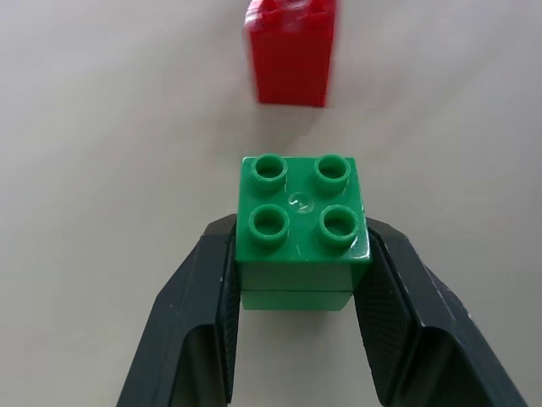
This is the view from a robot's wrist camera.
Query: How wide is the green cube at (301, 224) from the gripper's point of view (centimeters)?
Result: 3.1
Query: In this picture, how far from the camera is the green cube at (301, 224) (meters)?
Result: 0.079
